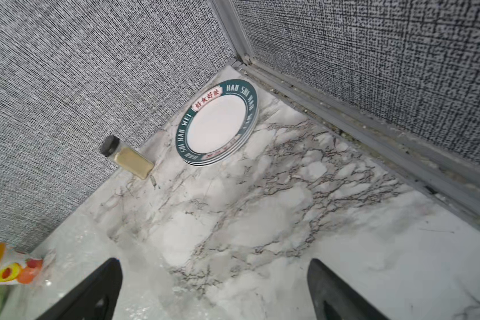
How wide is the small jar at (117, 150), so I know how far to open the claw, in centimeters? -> Probably around 4.3 centimeters.
